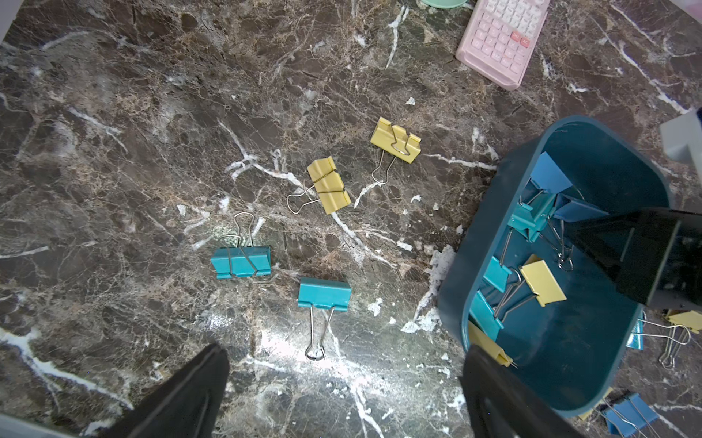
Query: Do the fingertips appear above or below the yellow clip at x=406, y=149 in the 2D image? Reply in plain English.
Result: The fingertips appear below the yellow clip at x=406, y=149 in the 2D image.
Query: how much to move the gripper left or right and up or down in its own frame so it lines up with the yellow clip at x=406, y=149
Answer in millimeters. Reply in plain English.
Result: Move 59 millimetres right and 38 millimetres up.
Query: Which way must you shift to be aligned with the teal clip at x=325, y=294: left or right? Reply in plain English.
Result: Hmm, left.
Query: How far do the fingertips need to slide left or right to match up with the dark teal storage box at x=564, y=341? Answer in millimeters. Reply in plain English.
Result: Something like 233 millimetres right.
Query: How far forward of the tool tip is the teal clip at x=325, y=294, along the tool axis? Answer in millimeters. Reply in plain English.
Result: Estimated 121 millimetres.
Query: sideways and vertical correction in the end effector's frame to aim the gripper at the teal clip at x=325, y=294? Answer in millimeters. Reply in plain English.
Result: You'd move 17 millimetres left and 83 millimetres down.
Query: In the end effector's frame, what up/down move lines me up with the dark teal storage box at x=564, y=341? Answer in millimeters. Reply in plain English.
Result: Shift 136 millimetres down.
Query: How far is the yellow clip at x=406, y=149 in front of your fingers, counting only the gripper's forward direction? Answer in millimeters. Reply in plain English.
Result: Roughly 170 millimetres.
